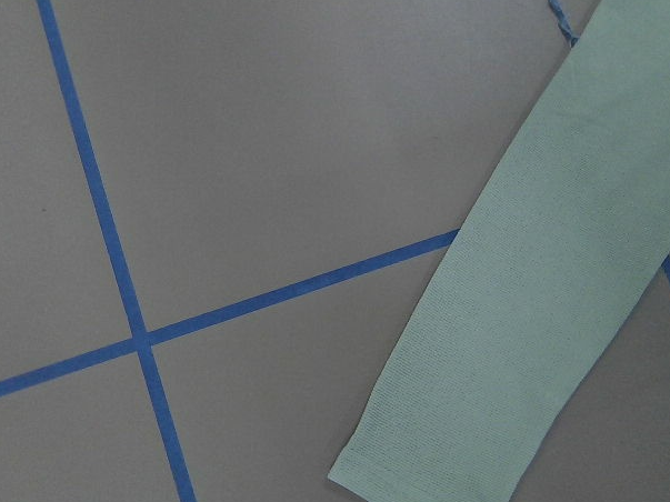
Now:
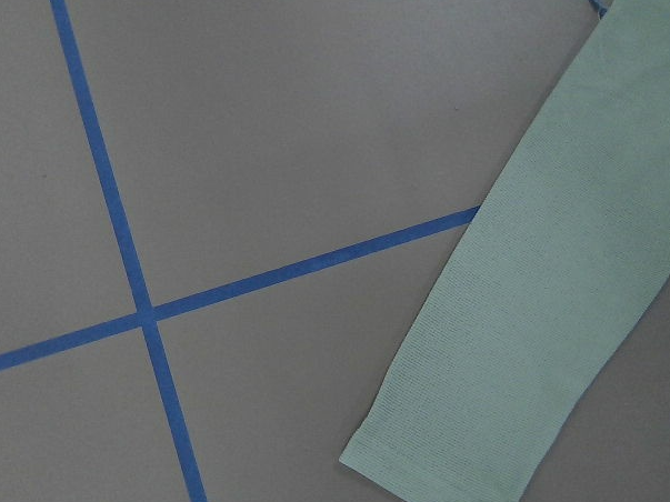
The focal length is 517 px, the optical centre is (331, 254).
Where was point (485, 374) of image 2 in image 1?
[467, 391]
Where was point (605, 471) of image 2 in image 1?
[586, 483]
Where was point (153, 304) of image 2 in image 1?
[148, 330]
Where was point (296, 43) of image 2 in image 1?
[281, 78]
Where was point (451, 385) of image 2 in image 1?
[435, 402]
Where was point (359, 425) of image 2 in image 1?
[347, 443]
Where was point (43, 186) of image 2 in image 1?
[42, 218]
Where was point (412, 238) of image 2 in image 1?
[395, 261]
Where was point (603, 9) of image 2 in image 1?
[575, 38]
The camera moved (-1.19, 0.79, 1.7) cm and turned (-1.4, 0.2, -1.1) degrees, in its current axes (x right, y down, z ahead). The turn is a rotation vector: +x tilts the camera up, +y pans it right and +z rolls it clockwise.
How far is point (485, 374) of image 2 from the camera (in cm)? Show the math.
Match in image 1: (467, 391)
Lens distortion: small
Corrected for the turn = (467, 391) rotated by (1.4, -0.2, 1.1) degrees = (462, 380)
Parallax in x = 462 - 485 = -23 px
Pixels from centre = 462 - 331 = 131 px
Depth = (focal length * move right - pixels from centre * move ahead) / parallax = (517 * (-1.19) - 131 * 1.7) / (-23) = (-615.23 - 222.7) / (-23) = -837.93 / (-23) = 36.4 cm
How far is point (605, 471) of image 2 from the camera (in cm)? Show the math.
Match in image 1: (586, 483)
Lens distortion: small
Corrected for the turn = (586, 483) rotated by (1.4, -0.2, 1.1) degrees = (577, 472)
Parallax in x = 577 - 605 = -28 px
Pixels from centre = 577 - 331 = 246 px
Depth = (focal length * move right - pixels from centre * move ahead) / parallax = (517 * (-1.19) - 246 * 1.7) / (-28) = (-615.23 - 418.2) / (-28) = -1033.43 / (-28) = 36.9 cm
